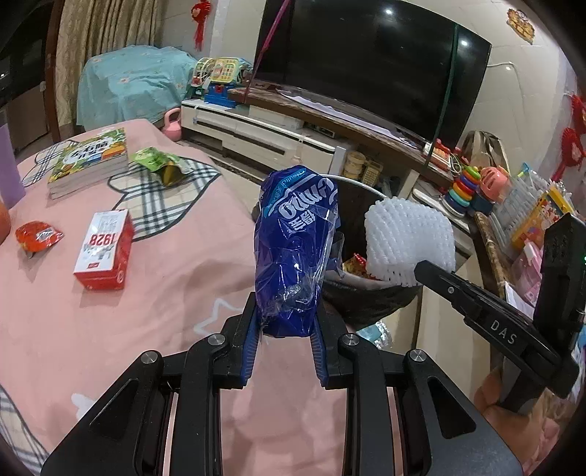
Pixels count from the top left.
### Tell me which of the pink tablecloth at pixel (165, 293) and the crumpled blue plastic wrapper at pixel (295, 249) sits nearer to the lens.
The crumpled blue plastic wrapper is in front.

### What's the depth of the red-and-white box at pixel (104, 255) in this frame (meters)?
0.160 m or so.

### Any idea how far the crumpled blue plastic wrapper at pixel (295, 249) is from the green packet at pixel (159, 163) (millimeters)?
~265 mm

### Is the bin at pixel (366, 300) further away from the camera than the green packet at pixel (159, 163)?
No

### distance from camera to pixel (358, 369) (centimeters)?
That's 6.1 cm.

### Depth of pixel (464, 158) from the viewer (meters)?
About 0.788 m.

